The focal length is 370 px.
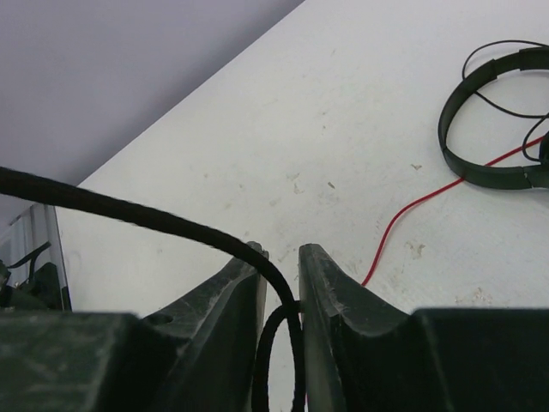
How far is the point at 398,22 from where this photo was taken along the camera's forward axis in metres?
0.533

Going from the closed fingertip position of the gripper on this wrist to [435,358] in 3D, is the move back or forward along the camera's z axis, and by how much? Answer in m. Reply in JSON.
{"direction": "back", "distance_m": 0.116}

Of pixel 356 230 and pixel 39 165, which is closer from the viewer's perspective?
pixel 356 230

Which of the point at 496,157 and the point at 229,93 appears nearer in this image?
the point at 496,157

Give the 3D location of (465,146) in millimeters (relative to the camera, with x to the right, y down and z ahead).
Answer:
(193, -60, 366)

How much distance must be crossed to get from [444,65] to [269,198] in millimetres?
268

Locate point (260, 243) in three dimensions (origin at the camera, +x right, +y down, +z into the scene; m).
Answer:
(-0.015, 0.041, 0.414)

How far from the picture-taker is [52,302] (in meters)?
0.501

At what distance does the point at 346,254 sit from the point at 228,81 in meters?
0.423

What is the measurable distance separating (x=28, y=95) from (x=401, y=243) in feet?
1.985

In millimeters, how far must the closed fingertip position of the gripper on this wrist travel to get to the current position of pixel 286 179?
307

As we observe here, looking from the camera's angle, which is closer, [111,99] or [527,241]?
[527,241]

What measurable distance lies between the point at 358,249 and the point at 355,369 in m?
0.306

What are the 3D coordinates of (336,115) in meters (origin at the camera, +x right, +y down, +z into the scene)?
(0.081, -0.117, 0.477)

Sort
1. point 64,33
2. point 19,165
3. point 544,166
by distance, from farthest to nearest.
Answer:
point 19,165 > point 64,33 > point 544,166

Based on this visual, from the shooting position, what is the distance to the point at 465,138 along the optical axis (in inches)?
14.59

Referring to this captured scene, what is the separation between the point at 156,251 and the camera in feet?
1.584

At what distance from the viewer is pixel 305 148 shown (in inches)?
18.45

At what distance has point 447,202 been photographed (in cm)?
34.1

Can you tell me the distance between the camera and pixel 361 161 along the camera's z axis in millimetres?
414

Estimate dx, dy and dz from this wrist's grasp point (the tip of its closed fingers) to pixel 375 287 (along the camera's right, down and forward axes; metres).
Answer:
(0.086, 0.054, 0.177)

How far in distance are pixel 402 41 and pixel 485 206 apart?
29.2cm

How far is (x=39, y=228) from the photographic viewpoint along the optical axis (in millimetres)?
642

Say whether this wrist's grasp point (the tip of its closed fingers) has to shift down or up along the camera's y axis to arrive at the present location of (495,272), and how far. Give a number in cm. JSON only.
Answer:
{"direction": "down", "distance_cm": 3.5}

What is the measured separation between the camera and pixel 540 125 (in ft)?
1.117

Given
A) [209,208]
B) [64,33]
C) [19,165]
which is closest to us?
[209,208]

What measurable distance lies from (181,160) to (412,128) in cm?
33.9
